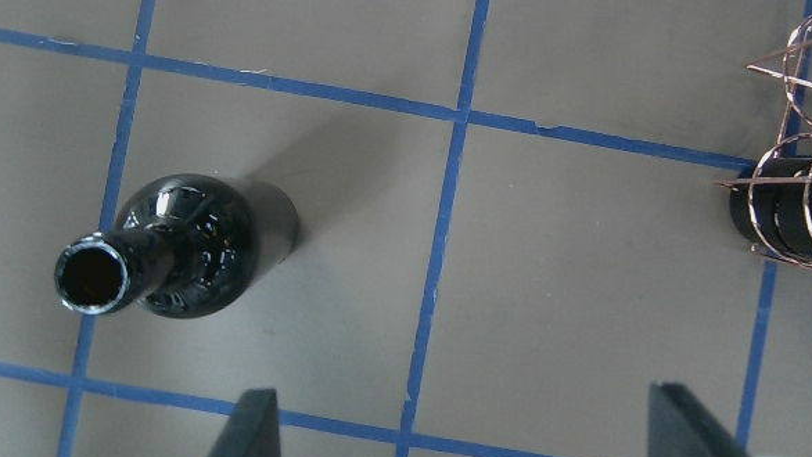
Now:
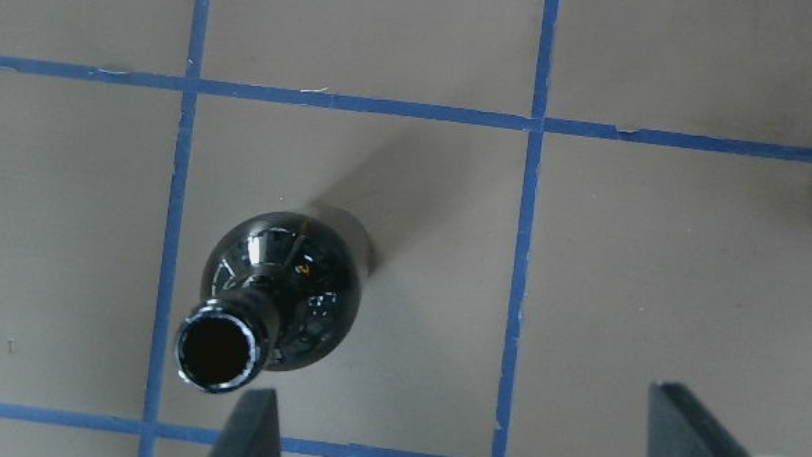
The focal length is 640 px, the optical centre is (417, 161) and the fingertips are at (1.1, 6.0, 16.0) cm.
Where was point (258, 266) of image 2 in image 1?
[162, 217]
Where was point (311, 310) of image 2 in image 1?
[211, 264]
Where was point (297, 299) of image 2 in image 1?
[192, 250]
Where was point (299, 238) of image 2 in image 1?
[208, 199]
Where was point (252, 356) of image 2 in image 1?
[124, 286]
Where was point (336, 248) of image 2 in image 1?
[241, 212]
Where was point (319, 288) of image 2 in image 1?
[219, 245]
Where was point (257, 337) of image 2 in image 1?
[130, 269]
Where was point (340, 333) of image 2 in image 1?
[238, 287]
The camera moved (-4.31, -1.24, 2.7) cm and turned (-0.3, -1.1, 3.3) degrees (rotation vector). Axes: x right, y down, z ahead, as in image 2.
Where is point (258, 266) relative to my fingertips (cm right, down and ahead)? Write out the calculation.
Same point in image 1: (162, 217)
Lens distortion: small
Without the rotation = (162, 217) rotated by (0.3, 1.1, -3.3) degrees = (180, 227)
Shift in x = 180 - 258 = -78 px
Pixels from centre = 180 - 417 = -237 px
Depth = (focal length · move right - pixels from centre · move ahead) / shift = (640 · (-4.31) - (-237) · 2.7) / (-78) = (-2758.4 - (-639.9)) / (-78) = -2118.5 / (-78) = 27.2 cm
Right of the camera = (x - centre x) · depth / focal length = (258 - 417) · 27.2 / 640 = -6.8 cm
Down from the camera = (y - centre y) · depth / focal length = (266 - 161) · 27.2 / 640 = 4.5 cm
From the fingertips = (right, down, depth) - fingertips = (-6.8, 4.5, 27.2) - (1.1, 6.0, 16.0) = (-7.9, -1.5, 11.2) cm
If I closed now, would that point be between the fingertips? no
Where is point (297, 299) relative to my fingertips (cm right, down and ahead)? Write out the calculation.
Same point in image 1: (192, 250)
Lens distortion: small
Without the rotation = (192, 250) rotated by (0.3, 1.1, -3.3) degrees = (211, 258)
Shift in x = 211 - 297 = -86 px
Pixels from centre = 211 - 417 = -206 px
Depth = (focal length · move right - pixels from centre · move ahead) / shift = (640 · (-4.31) - (-206) · 2.7) / (-86) = (-2758.4 - (-556.2)) / (-86) = -2202.2 / (-86) = 25.6 cm
Right of the camera = (x - centre x) · depth / focal length = (297 - 417) · 25.6 / 640 = -4.8 cm
Down from the camera = (y - centre y) · depth / focal length = (299 - 161) · 25.6 / 640 = 5.5 cm
From the fingertips = (right, down, depth) - fingertips = (-4.8, 5.5, 25.6) - (1.1, 6.0, 16.0) = (-5.9, -0.5, 9.6) cm
If I closed now, would that point be between the fingertips? no
